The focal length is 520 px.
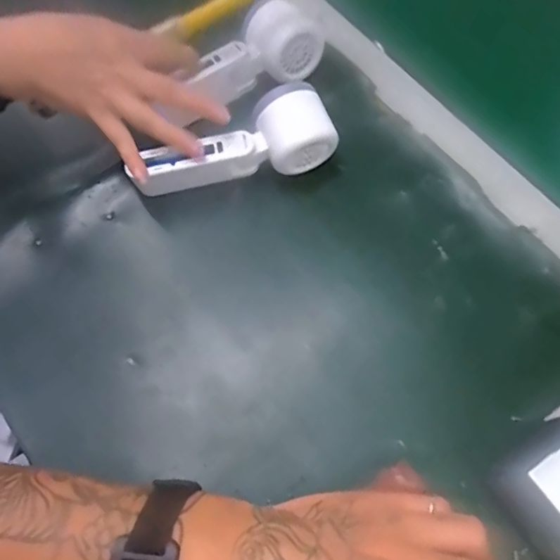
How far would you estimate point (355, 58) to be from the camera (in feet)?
1.54

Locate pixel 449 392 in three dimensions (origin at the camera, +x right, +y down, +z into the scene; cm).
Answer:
(12.1, 8.0, 36.7)

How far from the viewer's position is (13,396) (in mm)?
382

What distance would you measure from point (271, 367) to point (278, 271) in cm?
7.7

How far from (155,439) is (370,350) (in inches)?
6.48

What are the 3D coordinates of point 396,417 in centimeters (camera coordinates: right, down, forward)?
(8.1, 9.6, 36.0)

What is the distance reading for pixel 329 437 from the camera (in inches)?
13.99

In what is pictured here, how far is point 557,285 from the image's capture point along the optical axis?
15.31 inches

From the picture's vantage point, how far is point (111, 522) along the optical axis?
273 millimetres

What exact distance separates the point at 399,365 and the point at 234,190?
19.4 cm

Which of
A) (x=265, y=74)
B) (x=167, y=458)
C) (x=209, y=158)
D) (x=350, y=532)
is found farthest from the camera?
(x=265, y=74)

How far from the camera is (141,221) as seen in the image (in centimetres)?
41.9

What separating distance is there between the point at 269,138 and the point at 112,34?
133 millimetres

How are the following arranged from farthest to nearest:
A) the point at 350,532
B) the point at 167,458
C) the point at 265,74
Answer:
the point at 265,74
the point at 167,458
the point at 350,532

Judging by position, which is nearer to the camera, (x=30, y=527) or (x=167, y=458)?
(x=30, y=527)

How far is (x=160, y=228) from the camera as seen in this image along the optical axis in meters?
0.42

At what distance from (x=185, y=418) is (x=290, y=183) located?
0.21 m

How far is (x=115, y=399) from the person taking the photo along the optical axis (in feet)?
1.23

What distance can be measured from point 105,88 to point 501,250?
323 millimetres

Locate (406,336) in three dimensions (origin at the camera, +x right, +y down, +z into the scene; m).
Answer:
(0.094, 0.042, 0.381)

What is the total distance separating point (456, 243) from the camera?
16.22 inches

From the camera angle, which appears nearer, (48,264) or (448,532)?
(448,532)

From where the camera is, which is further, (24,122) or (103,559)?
(24,122)
